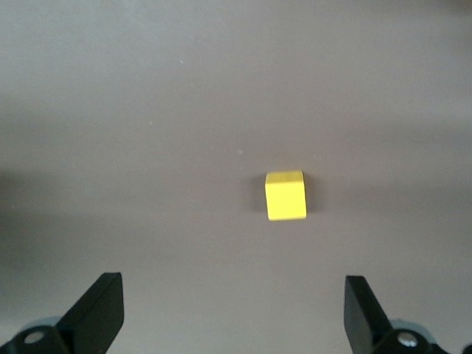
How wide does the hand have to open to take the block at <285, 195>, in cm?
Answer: Close to 5.2 centimetres.
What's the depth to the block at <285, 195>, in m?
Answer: Roughly 0.480 metres from the viewpoint.
